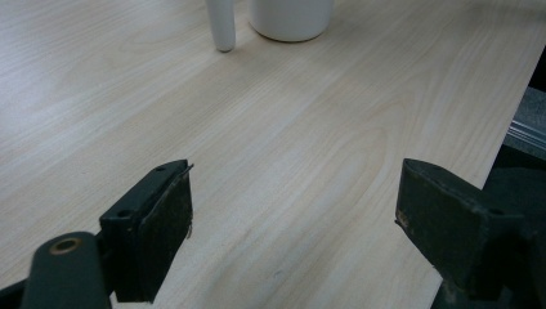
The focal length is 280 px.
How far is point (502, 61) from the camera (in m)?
0.23
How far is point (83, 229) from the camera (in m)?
0.13
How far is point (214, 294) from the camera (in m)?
0.12
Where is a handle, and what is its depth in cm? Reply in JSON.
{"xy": [224, 25], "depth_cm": 20.2}
